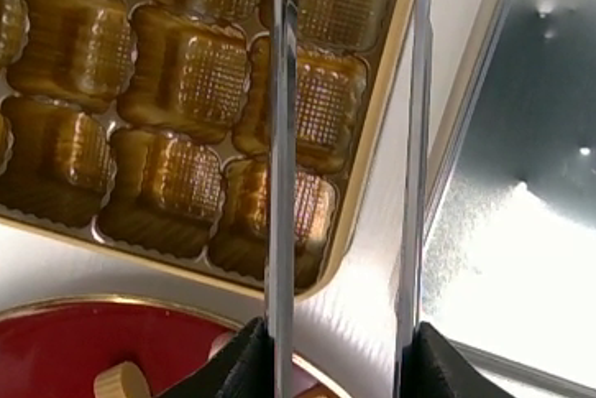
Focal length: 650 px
Q1. What advance is still needed to bring the fingertips level with the red round lacquered plate near column 9, row 384?
1) 10.7 cm 2) 17.0 cm 3) 6.7 cm
A1. 3) 6.7 cm

Q2. hmm, the red round lacquered plate near column 9, row 384... left of my hand or right?
1) right 2) left
A2. 2) left

Q3. How far laterally do the gripper fingers have to travel to be aligned with the gold gridded box near column 74, row 58?
1) right: 10.9 cm 2) left: 10.9 cm
A3. 2) left: 10.9 cm

Q4. What's the along-axis gap between the gripper tips and the gold gridded box near column 74, row 58?
1) 14.3 cm 2) 28.2 cm
A4. 1) 14.3 cm

